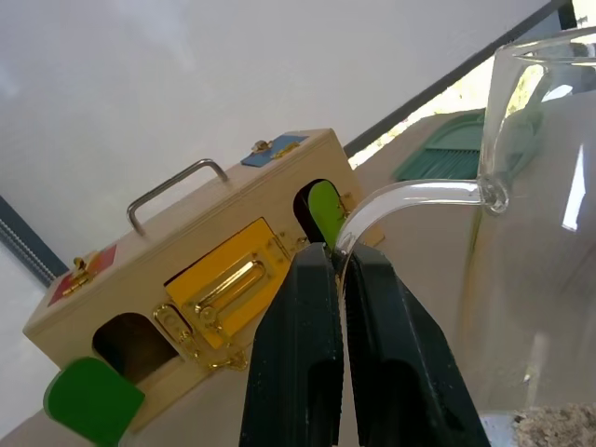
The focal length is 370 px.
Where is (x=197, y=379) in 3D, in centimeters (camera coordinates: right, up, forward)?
(-9.1, -13.9, 33.0)

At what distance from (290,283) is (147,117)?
62.9cm

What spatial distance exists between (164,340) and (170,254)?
8.3 centimetres

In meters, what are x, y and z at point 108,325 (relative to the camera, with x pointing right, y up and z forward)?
(-0.157, -0.082, 0.301)

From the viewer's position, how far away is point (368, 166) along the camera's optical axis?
1.924ft

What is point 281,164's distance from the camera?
1.082 feet

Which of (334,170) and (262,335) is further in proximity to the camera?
(334,170)

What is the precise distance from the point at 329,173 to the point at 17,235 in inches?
20.57

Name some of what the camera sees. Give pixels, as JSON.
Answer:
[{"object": "glass mug", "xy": [540, 279]}]

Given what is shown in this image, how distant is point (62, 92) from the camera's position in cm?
56.2

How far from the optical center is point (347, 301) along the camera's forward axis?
3.21 inches

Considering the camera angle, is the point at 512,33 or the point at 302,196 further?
the point at 512,33

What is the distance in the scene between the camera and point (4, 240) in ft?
1.855

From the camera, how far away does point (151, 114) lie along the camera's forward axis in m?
0.619

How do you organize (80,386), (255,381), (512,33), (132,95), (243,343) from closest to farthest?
(255,381)
(80,386)
(243,343)
(132,95)
(512,33)

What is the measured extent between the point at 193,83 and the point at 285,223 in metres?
0.424

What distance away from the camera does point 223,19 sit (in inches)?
25.00

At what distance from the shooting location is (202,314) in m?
0.304
